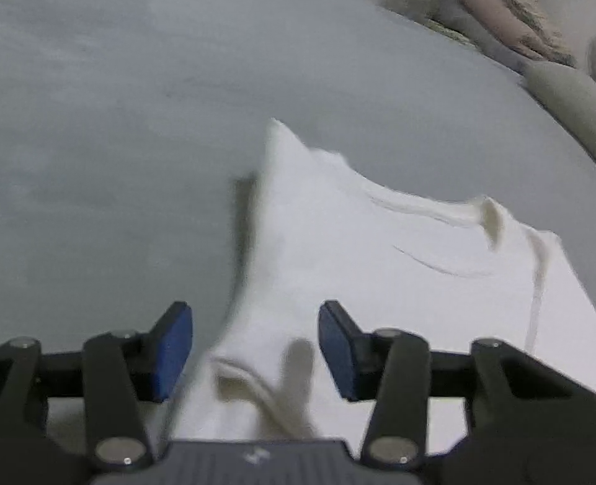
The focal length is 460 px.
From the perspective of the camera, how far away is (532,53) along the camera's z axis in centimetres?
169.4

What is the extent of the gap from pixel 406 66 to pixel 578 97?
0.691 meters

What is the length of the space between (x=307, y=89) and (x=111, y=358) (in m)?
0.387

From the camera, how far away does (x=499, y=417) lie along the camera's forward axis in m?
0.067

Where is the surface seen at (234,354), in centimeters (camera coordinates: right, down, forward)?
(-2.2, 4.0, 15.8)

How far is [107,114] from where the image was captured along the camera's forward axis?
257 mm

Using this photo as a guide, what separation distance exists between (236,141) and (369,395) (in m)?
0.228

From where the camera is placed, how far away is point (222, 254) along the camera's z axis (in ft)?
0.712

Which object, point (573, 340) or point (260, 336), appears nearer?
point (260, 336)

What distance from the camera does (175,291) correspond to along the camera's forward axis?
0.188 metres

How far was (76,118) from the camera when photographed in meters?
0.240

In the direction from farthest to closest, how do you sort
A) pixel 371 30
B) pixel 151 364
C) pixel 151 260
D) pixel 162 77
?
pixel 371 30 > pixel 162 77 > pixel 151 260 > pixel 151 364

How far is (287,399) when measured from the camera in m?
0.152

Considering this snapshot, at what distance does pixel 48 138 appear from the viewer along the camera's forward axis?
217mm

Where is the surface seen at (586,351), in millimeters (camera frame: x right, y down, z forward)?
(205, 80, 274)

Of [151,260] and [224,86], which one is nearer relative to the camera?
[151,260]

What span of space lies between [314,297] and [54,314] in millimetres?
105

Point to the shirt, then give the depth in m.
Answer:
[401, 248], 0.273 m
